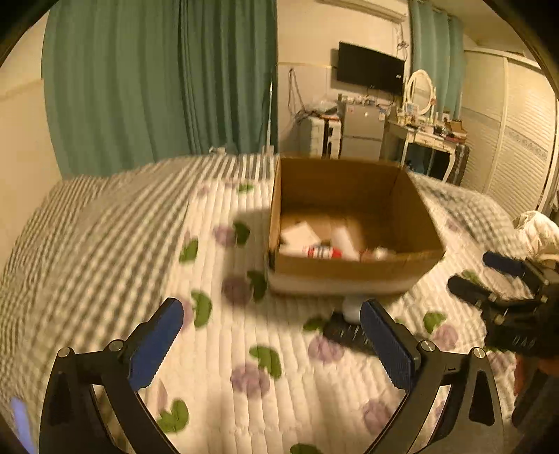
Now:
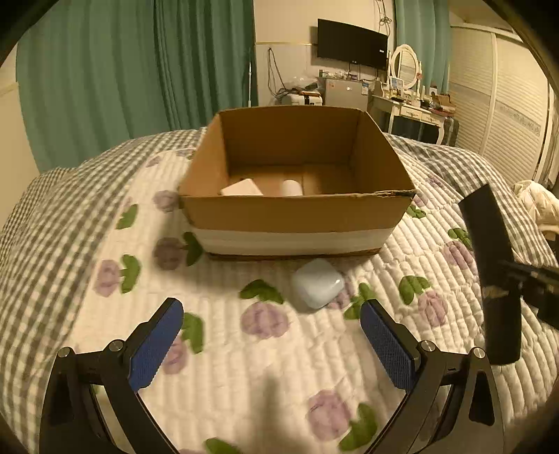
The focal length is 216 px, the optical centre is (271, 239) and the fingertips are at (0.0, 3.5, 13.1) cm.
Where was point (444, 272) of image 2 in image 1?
[456, 307]
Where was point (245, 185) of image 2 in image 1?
[302, 231]
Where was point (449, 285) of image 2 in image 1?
[460, 318]
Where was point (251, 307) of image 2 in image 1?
[314, 339]
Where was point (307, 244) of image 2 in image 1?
[356, 287]
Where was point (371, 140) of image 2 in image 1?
[406, 196]
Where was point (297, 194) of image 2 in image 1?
[354, 252]
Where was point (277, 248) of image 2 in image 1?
[336, 290]
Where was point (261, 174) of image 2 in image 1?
[309, 215]
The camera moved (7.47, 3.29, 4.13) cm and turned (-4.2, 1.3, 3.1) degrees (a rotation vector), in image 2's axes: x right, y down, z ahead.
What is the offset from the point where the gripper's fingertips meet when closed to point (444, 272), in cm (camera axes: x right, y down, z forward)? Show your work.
Match in image 1: (456, 307)
Lens distortion: too large to triangulate
Estimated depth ~ 20.0 cm
Right of the camera ~ 21.4 cm
Down from the camera ~ 4.1 cm
Offset = (right, down, depth) - fingertips = (21.4, 4.1, 20.0) - (0.0, 3.5, 13.1) = (21.4, 0.6, 6.9) cm
Would closing now pinch that exact spot? no
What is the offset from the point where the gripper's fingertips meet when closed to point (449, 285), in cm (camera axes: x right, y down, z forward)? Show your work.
Match in image 1: (460, 318)
Lens distortion: too large to triangulate
Estimated depth ~ 18.7 cm
Right of the camera ~ 21.4 cm
Down from the camera ~ 5.6 cm
Offset = (right, down, depth) - fingertips = (21.4, 5.6, 18.7) - (0.0, 3.5, 13.1) = (21.4, 2.1, 5.6) cm
Would closing now pinch that exact spot? no
